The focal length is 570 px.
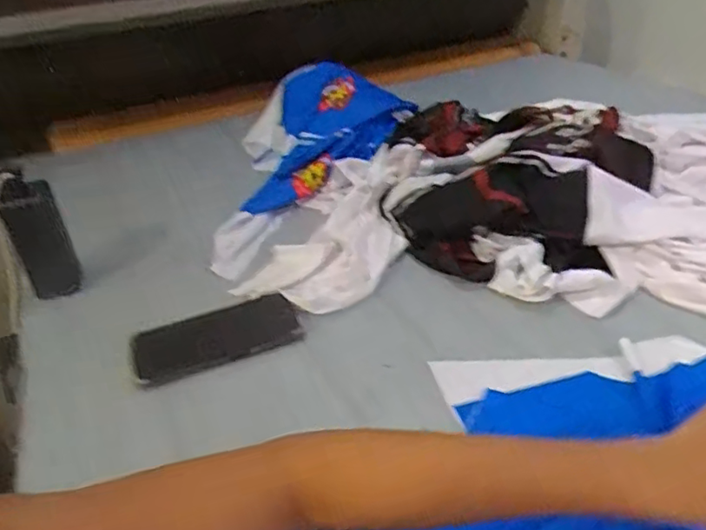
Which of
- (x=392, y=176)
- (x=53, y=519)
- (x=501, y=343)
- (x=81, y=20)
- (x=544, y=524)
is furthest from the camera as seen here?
(x=81, y=20)

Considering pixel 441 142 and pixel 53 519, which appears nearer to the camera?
pixel 53 519

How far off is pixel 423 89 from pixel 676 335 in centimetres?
98.7

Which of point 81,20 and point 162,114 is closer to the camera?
point 81,20

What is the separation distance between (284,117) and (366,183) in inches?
10.33

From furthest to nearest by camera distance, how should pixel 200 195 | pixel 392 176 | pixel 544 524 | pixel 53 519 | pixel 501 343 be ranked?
1. pixel 200 195
2. pixel 392 176
3. pixel 501 343
4. pixel 544 524
5. pixel 53 519

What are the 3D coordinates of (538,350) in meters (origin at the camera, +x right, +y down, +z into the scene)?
(0.190, 0.088, 0.583)

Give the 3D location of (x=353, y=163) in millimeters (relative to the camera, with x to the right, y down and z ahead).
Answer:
(1, -156, 878)

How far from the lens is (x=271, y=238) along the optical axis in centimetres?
75.9

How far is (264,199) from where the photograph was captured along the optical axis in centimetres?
83.9

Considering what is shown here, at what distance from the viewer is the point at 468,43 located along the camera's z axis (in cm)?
151.7

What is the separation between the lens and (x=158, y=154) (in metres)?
1.239

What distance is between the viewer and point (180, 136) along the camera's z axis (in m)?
1.206

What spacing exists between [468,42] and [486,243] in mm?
1020

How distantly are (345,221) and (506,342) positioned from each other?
0.905ft

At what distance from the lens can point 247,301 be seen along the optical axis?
2.114 feet

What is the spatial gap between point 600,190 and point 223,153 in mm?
797

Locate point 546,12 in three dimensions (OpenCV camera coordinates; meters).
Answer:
(0.465, -0.606, 1.367)

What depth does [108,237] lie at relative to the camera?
877mm

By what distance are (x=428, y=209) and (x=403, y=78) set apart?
765 millimetres

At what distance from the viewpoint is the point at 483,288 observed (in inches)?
25.76

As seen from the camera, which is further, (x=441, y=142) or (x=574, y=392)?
(x=441, y=142)

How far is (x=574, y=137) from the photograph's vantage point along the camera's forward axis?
75.8cm
